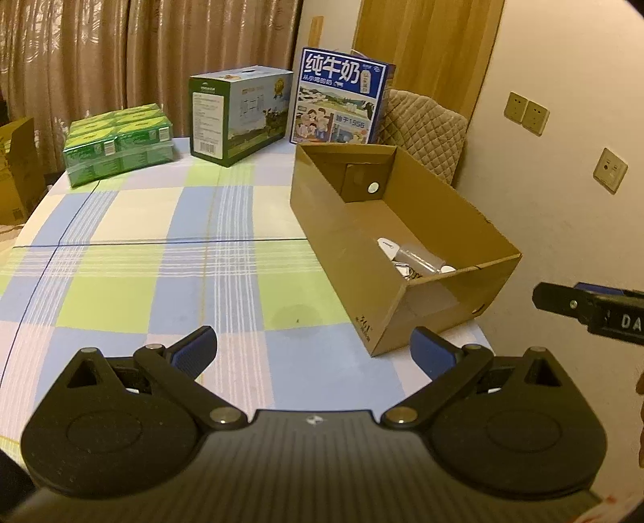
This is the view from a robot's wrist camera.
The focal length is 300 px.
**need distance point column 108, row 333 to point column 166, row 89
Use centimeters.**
Around 145.8 centimeters.

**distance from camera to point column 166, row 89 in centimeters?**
Around 126.1 centimeters.

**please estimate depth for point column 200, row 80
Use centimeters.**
Around 54.1 centimeters.

